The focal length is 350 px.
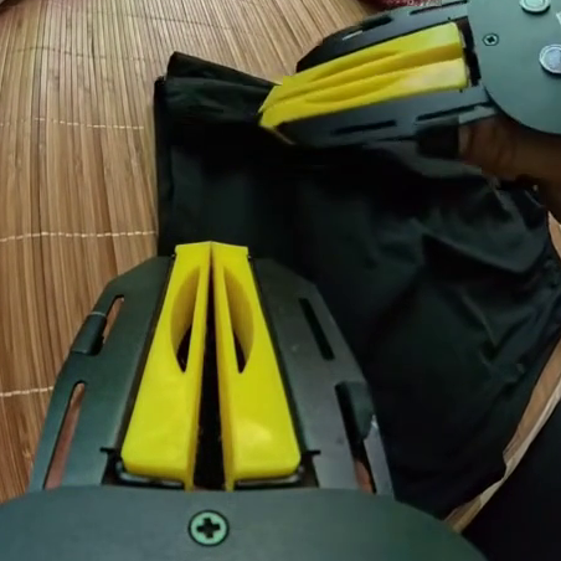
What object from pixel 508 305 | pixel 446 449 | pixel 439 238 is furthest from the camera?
pixel 508 305

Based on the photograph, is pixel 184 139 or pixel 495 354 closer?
pixel 184 139

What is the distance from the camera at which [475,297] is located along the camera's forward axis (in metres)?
0.31

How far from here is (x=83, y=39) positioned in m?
0.18

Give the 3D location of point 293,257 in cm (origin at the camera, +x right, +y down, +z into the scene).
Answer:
(0.8, -1.4, 20.9)

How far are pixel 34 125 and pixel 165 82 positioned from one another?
0.09 metres

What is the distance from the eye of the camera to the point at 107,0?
7.69 inches

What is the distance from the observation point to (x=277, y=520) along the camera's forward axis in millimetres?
50

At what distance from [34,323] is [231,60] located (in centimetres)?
23.8

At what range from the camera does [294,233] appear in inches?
8.45

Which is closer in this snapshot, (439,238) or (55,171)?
(55,171)

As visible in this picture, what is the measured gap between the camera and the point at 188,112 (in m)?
0.19

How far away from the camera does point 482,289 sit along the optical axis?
1.046ft

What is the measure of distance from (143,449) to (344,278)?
0.18 m

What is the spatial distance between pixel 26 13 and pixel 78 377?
262mm

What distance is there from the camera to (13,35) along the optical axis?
0.15 meters

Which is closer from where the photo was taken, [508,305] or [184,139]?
[184,139]

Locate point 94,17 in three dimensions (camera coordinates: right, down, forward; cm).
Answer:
(-12.8, -19.3, 18.5)

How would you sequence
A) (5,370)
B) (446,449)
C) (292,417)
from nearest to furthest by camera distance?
(292,417) < (5,370) < (446,449)

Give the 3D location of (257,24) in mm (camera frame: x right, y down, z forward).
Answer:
(-12, -242, 278)

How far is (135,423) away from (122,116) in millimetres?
181

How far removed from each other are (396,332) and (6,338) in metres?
0.23

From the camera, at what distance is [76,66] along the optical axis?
0.550ft
